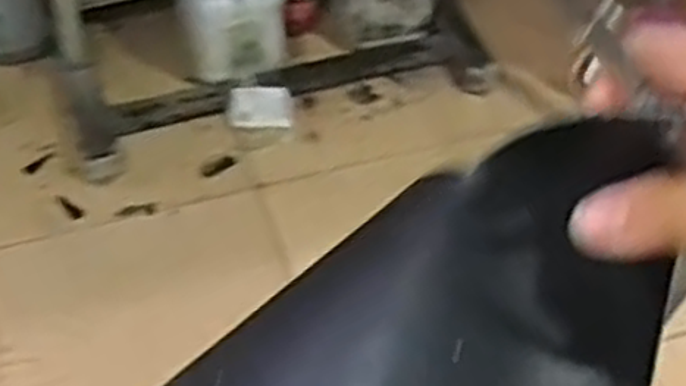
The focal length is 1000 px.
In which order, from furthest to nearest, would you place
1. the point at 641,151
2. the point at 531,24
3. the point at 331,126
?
1. the point at 531,24
2. the point at 331,126
3. the point at 641,151

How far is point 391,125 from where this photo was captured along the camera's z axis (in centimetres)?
190.6

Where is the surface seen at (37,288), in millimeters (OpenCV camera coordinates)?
(-512, 160, 1649)

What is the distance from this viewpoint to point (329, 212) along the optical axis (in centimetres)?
183.0

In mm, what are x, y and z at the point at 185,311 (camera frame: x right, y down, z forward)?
(-275, 208, 1735)

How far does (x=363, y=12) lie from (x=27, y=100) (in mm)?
683

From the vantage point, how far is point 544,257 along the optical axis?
324 mm

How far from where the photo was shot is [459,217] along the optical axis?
328 millimetres

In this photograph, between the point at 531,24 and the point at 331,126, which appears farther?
the point at 531,24

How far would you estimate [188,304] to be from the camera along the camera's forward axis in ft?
5.70

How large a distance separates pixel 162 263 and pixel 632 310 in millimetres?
1464

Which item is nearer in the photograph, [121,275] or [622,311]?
[622,311]

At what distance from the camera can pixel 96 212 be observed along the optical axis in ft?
5.79

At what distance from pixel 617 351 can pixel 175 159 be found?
5.143 feet

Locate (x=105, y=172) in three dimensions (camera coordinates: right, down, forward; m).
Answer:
(-0.438, -0.038, 1.817)

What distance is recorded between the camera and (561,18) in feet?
6.82

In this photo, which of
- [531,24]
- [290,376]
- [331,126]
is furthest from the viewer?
[531,24]

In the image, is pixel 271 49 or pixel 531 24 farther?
pixel 531 24

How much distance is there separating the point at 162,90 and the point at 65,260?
0.41 metres

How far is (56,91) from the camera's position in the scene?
195.4 cm

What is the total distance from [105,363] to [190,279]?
8.13 inches

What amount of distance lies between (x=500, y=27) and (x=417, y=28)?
26.0 centimetres

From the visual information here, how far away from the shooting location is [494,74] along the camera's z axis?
1.96 m
